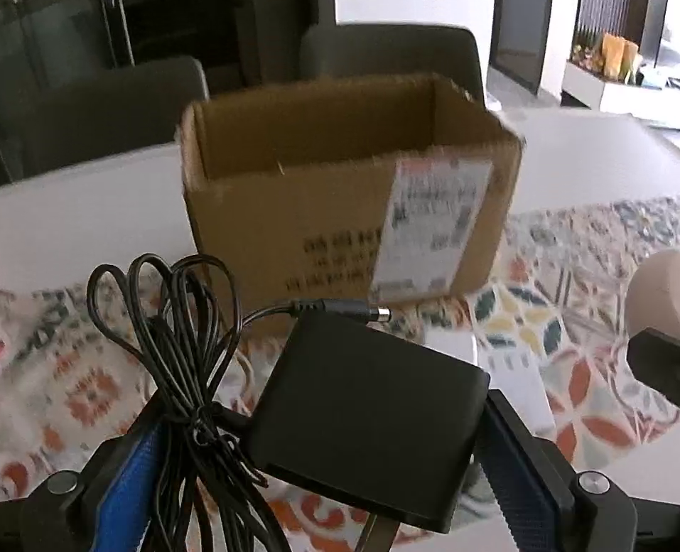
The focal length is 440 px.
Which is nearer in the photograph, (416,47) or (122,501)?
(122,501)

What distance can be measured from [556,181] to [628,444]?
384mm

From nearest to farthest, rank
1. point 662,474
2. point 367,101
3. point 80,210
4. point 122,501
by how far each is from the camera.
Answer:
point 122,501 → point 662,474 → point 367,101 → point 80,210

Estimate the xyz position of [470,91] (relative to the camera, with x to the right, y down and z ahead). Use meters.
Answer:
(0.278, -0.391, 0.839)

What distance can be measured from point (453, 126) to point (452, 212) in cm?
11.7

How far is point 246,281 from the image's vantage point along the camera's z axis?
311 millimetres

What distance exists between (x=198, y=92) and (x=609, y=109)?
8.351 ft

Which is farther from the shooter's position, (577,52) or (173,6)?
(173,6)

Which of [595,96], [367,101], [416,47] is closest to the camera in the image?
[367,101]

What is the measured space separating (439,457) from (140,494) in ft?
0.22

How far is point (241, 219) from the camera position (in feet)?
0.89

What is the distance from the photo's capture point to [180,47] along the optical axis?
277.6 cm

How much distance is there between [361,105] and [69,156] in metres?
0.56

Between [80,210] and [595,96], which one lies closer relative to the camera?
[80,210]

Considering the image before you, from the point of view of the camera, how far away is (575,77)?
2298 millimetres

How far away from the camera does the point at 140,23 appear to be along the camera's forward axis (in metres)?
2.57

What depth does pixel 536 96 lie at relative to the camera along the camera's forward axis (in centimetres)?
285.1

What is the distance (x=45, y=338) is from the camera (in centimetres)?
35.7

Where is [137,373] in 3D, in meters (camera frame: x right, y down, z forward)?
(-0.169, 0.081, 0.332)

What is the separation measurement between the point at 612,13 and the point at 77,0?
9.959 ft

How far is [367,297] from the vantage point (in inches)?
13.89

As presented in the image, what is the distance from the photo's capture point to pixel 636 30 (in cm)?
220.8

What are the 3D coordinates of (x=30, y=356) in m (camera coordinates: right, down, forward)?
(-0.298, 0.077, 0.340)
